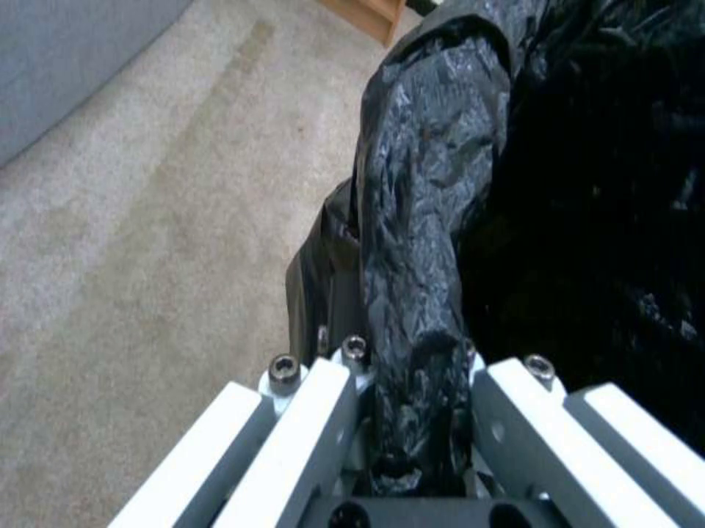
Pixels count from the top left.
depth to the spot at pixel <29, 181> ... 43 centimetres
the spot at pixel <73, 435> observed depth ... 34 centimetres
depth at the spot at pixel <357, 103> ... 82 centimetres
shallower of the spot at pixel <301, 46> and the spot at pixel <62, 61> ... the spot at pixel <62, 61>
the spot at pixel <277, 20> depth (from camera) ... 85 centimetres
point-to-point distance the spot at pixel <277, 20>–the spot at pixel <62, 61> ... 50 centimetres
